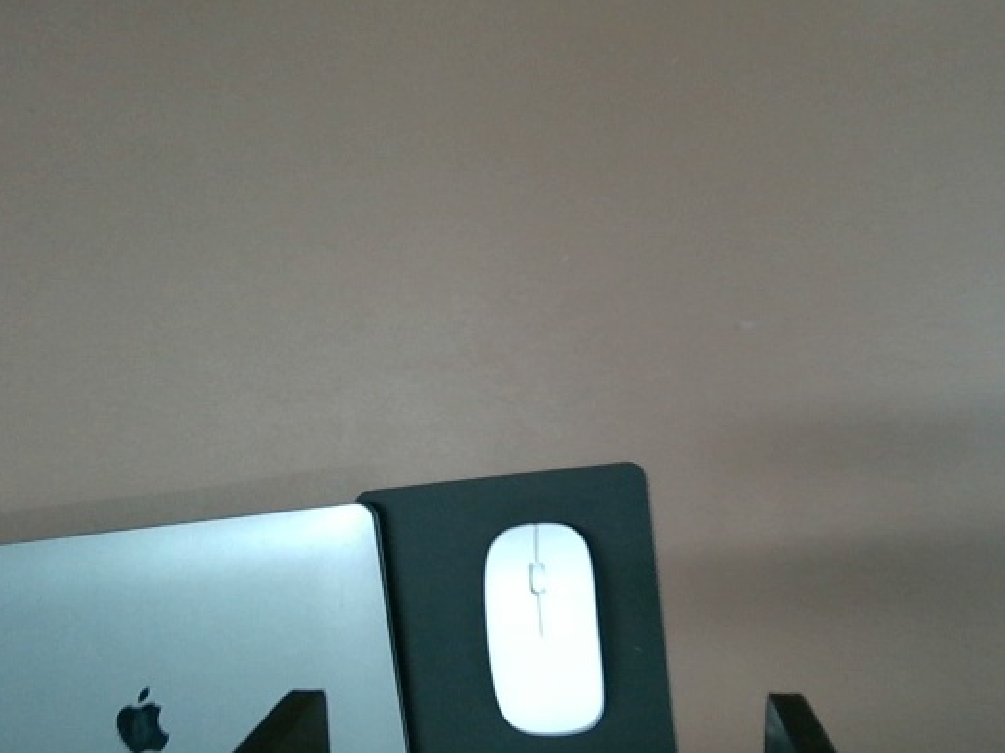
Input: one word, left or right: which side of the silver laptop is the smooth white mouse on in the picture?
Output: right
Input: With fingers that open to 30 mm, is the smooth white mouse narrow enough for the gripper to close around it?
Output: No.
